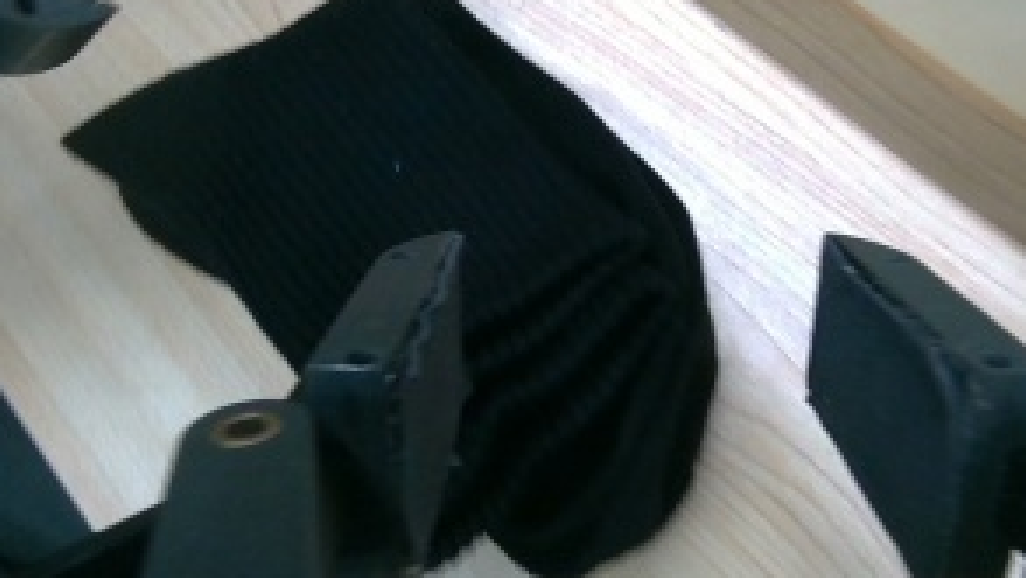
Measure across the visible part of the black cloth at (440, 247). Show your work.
True size ≈ 14.8 cm
Edges: (258, 43), (670, 506)
Size in the image = √((670 - 258)² + (506 - 43)²) = 620 px
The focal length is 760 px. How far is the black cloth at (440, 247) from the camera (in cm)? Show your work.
Distance = focal length × true size / size in the image = 760 × 14.8 / 620 = 18.1 cm
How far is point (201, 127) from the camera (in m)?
0.189
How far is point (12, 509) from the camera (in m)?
0.241
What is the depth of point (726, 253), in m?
0.169
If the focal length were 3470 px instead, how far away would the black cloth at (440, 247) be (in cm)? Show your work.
Distance = focal length × true size / size in the image = 3470 × 14.8 / 620 = 82.8 cm
